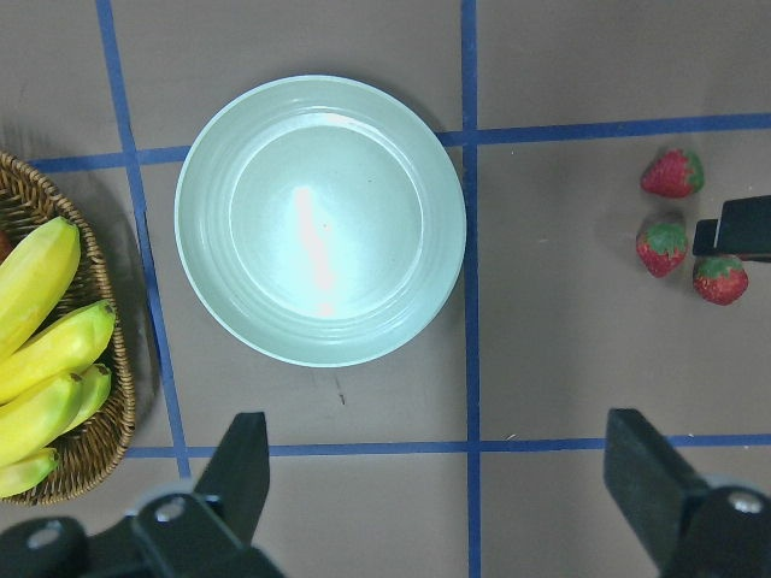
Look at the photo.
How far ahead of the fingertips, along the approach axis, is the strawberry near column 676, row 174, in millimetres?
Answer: 224 mm
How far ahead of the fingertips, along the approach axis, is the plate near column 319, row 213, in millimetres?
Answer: 244 mm
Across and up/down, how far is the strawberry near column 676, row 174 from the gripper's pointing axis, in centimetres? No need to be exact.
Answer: 16 cm right / 7 cm up
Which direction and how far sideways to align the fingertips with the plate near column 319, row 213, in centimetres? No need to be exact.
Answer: 7 cm left
